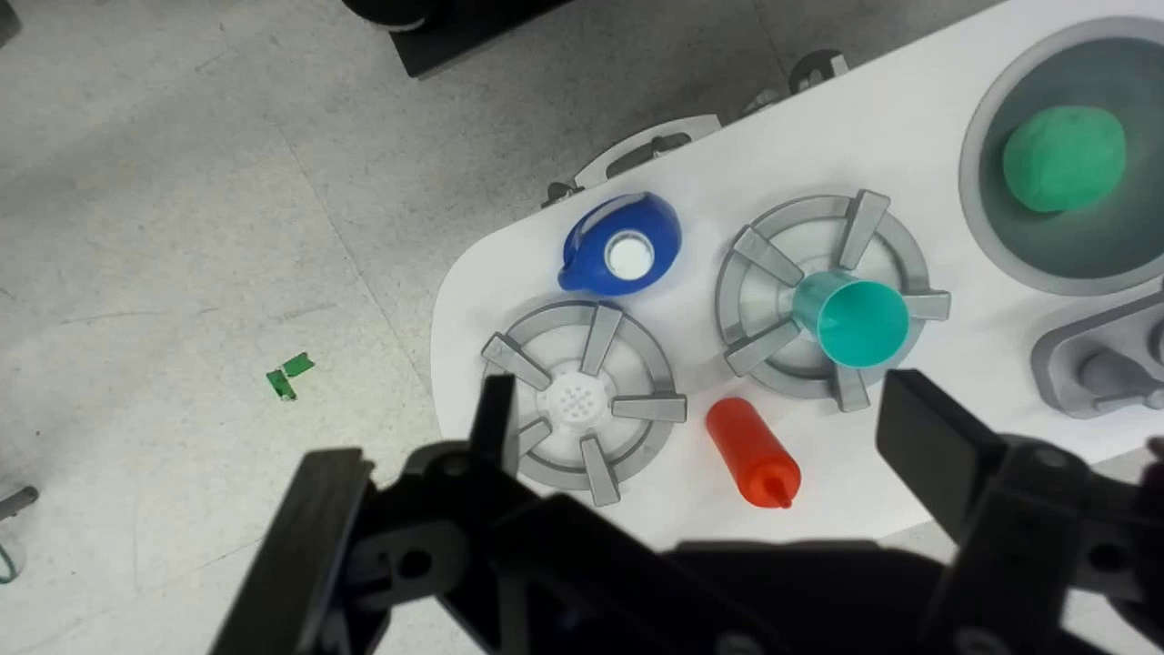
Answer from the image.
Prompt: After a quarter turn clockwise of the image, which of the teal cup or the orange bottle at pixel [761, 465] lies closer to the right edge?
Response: The teal cup.

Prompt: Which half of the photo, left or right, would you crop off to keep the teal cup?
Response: Left.

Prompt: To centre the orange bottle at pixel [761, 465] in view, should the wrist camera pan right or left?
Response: Right.

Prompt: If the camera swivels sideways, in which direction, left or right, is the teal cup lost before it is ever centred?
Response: Left.

